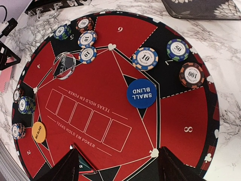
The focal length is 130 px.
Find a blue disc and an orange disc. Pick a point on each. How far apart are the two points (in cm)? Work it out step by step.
Blue disc: at (141, 93), depth ≈ 20.5 cm
Orange disc: at (38, 132), depth ≈ 24.3 cm
Gap across the image ≈ 23.2 cm
Depth gap = 24.3 − 20.5 = 3.8 cm
Total distance = √(gap across the image² + depth gap²) = √(23.2² + 3.8²) = 23.5 cm
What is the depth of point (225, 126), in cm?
16.0
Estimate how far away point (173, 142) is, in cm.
17.9
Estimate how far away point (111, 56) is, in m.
0.238
